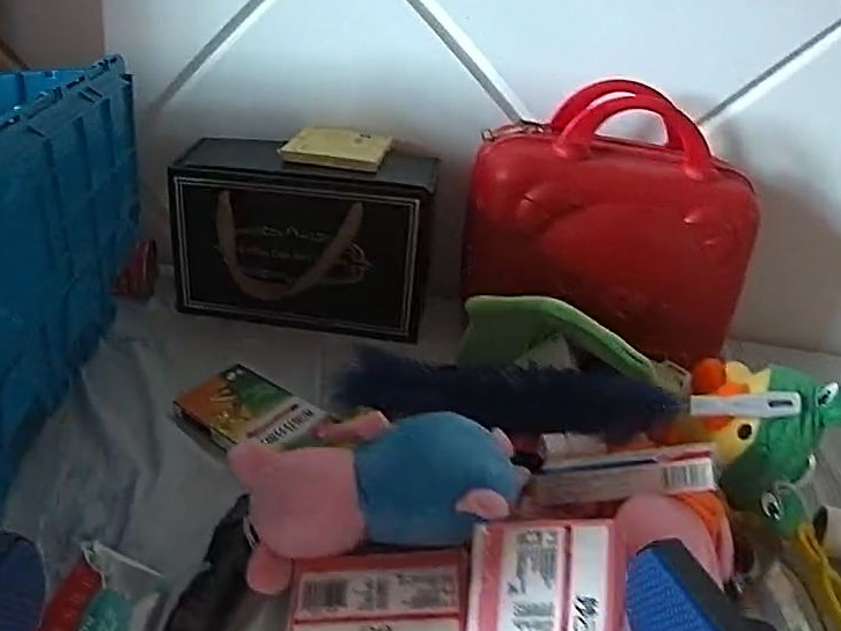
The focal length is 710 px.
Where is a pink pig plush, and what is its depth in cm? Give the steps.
Location: (422, 481)
Edges: (250, 520), (510, 456)
Size in pixels = √((510 - 250)² + (520 - 456)²) = 268 px
Actual size ≈ 17.8 cm
Distance from the camera = focal length × actual size / size in pixels = 710 × 17.8 / 268 = 47.2 cm
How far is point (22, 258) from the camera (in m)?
0.47
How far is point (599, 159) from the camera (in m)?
0.63
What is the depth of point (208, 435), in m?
0.64
